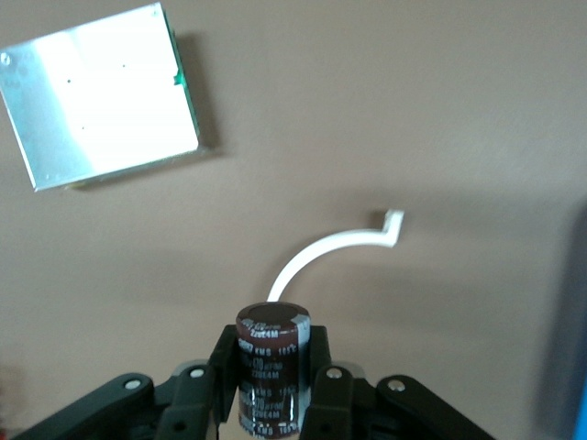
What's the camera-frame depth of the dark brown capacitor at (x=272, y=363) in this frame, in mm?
131 millimeters
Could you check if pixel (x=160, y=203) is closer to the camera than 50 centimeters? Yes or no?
yes
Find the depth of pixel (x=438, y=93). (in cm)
27.3 centimeters
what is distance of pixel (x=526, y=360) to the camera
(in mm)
301 millimeters
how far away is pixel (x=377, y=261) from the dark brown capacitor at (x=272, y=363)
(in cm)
18.2 centimeters
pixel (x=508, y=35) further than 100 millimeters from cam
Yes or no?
yes
